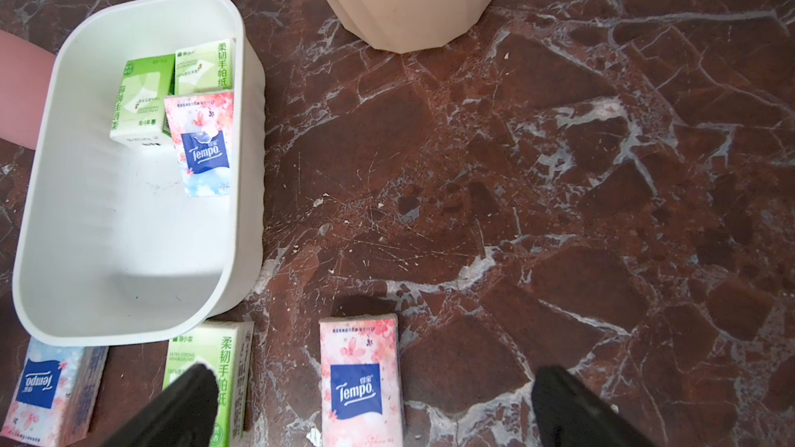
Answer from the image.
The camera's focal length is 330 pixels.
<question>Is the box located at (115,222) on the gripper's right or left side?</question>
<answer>left</answer>
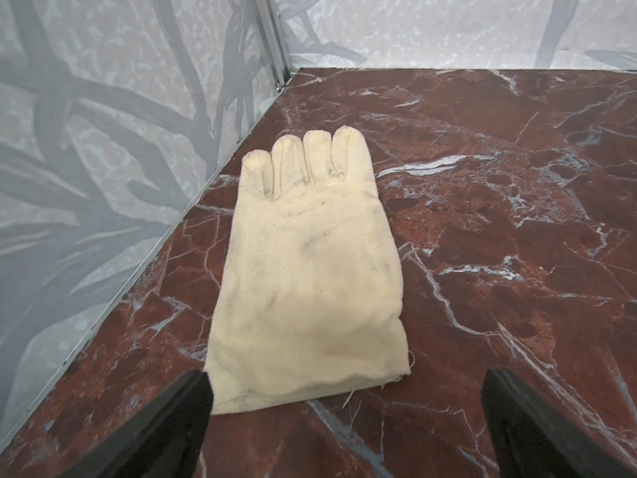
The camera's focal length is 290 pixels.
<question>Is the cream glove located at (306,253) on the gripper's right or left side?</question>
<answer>left</answer>
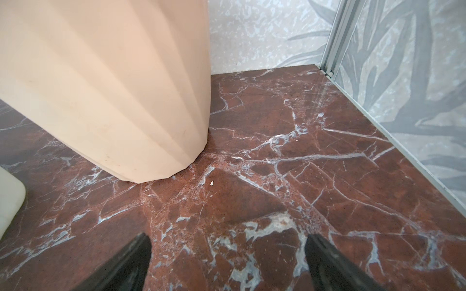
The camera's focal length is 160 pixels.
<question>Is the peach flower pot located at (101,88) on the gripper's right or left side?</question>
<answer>left</answer>
